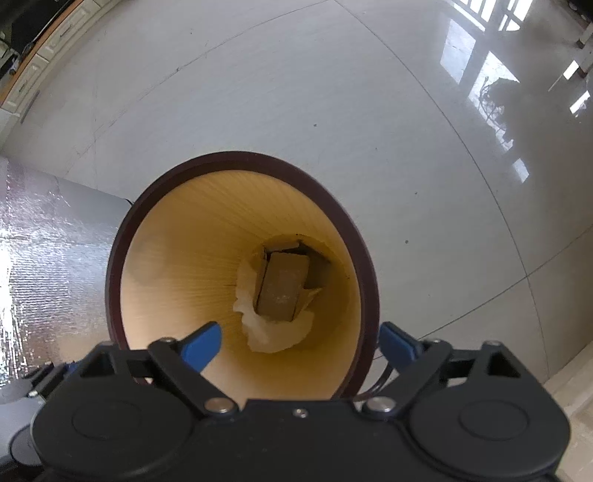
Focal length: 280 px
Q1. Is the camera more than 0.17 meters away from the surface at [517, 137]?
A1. Yep.

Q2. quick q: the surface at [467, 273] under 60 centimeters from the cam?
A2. Yep.

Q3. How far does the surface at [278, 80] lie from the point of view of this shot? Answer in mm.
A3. About 491 millimeters from the camera.

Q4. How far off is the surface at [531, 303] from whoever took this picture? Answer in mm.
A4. 370 millimeters, roughly.

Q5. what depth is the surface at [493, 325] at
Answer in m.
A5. 0.384 meters or so.

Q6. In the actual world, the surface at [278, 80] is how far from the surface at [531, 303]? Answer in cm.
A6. Somewhere around 65.8 centimeters.

